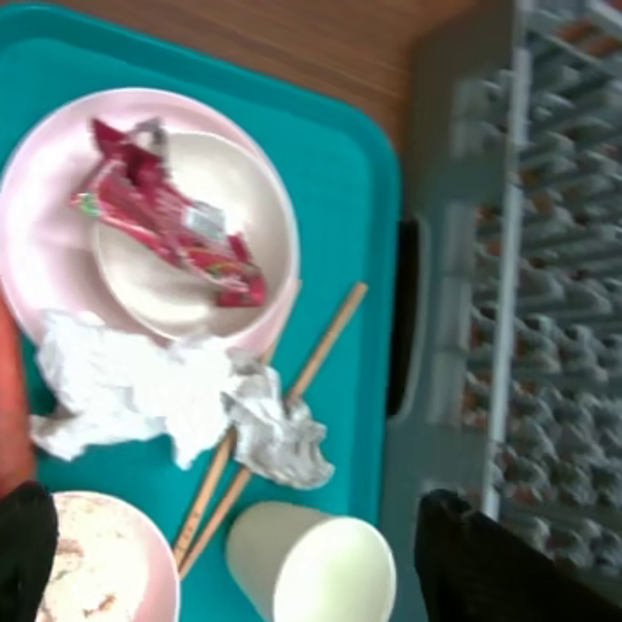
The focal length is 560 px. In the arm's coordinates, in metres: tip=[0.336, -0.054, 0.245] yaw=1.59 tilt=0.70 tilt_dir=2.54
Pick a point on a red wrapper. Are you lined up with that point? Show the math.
Red wrapper: pixel (130, 197)
Where the gripper would land if lowered straight down: (48, 412)
Offset right in the image ≈ 0.028 m
Offset up in the image ≈ 0.106 m
Image right, in the arm's axes = (cos(yaw), sin(yaw)) = (cos(1.59), sin(1.59)) = (-0.019, 1.000)
Image up, in the arm's axes = (-sin(yaw), cos(yaw)) = (-1.000, -0.019)
Move = offset right · image right + offset up · image up = 0.028 · (-0.019, 1.000) + 0.106 · (-1.000, -0.019) = (-0.107, 0.026) m
New position = tip + move = (0.336, -0.054) + (-0.107, 0.026) = (0.229, -0.028) m
Length of the move = √((-0.107)² + 0.026²) = 0.110 m
Lined up (within 0.02 m)? 0.110 ≥ 0.02, so no
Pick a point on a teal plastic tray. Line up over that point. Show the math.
Teal plastic tray: pixel (47, 54)
Where the gripper would land if lowered straight down: (48, 412)
Offset right in the image ≈ -0.006 m
Offset up in the image ≈ 0.209 m
Image right, in the arm's axes = (cos(yaw), sin(yaw)) = (cos(1.59), sin(1.59)) = (-0.019, 1.000)
Image up, in the arm's axes = (-sin(yaw), cos(yaw)) = (-1.000, -0.019)
Move = offset right · image right + offset up · image up = -0.006 · (-0.019, 1.000) + 0.209 · (-1.000, -0.019) = (-0.209, -0.010) m
New position = tip + move = (0.336, -0.054) + (-0.209, -0.010) = (0.127, -0.064) m
Length of the move = √((-0.209)² + (-0.010)²) = 0.209 m
Lined up already (within 0.02 m)? 0.209 ≥ 0.02, so no
